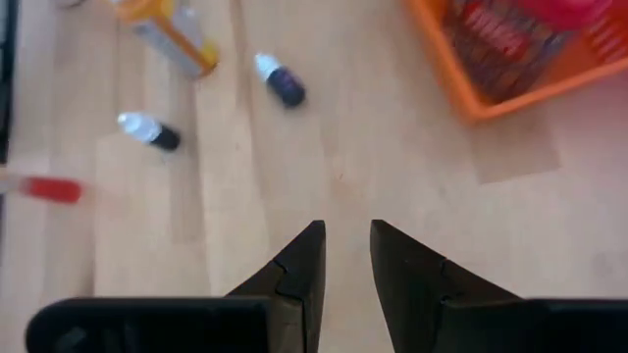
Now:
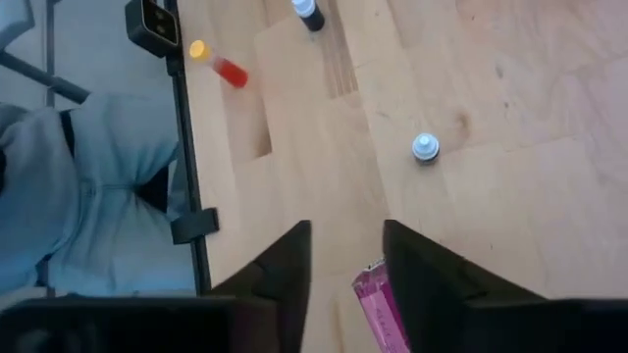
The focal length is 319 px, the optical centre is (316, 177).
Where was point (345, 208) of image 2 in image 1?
out of view
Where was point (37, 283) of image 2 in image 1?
out of view
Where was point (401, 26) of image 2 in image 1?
[263, 169]
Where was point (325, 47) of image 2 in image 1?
[175, 174]
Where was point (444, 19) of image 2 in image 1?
[308, 171]
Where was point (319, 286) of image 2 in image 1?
out of view
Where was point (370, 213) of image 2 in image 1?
out of view
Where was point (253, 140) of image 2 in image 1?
[73, 279]
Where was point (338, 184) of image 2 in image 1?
out of view
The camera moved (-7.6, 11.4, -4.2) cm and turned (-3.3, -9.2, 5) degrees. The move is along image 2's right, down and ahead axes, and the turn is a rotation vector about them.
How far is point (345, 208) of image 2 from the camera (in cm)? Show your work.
Same point in image 1: out of view, so can't triangulate
Estimated depth ~ 27.1 cm
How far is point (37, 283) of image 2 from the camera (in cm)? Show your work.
Same point in image 1: out of view, so can't triangulate
Estimated depth ~ 66.2 cm
